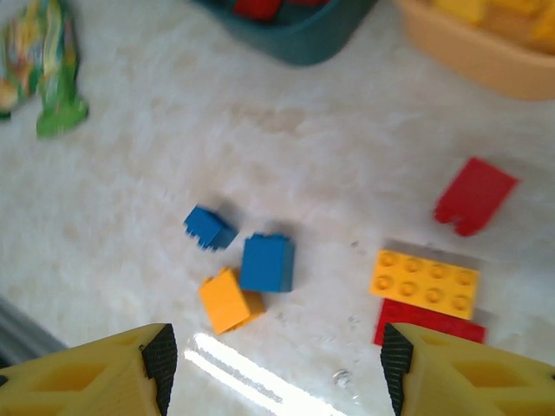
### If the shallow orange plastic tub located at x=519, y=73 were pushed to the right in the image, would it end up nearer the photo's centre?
No.

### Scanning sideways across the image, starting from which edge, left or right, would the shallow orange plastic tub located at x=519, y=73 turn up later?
Left.

